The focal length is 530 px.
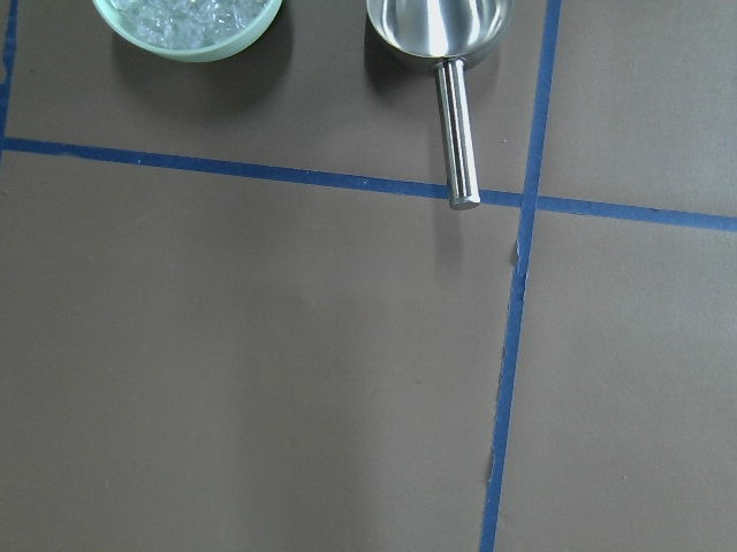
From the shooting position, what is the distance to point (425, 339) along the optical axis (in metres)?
0.38

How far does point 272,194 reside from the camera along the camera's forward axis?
39.0 cm

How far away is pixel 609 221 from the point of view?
0.38 meters

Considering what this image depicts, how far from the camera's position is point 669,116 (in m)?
0.38

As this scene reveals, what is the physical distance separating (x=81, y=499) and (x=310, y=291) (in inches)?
9.07

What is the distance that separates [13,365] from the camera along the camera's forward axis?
1.307 feet

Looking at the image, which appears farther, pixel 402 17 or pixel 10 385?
pixel 10 385

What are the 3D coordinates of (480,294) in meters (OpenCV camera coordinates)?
(0.079, 0.015, 0.381)

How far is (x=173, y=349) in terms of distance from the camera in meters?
0.39

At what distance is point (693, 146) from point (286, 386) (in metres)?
0.34

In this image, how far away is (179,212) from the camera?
1.292 feet

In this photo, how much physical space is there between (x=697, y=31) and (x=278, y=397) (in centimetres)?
39.8

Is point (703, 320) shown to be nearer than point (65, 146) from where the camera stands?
Yes

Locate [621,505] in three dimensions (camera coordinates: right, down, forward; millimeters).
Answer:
(177, 163, 373)

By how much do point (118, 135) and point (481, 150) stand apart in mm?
269

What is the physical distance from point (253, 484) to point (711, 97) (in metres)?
0.43

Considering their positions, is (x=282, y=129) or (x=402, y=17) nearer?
(x=402, y=17)

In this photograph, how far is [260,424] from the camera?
0.39 m

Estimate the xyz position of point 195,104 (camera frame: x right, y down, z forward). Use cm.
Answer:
(-12.9, -12.6, 39.4)

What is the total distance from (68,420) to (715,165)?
0.50m

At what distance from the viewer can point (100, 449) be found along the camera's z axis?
0.39 m
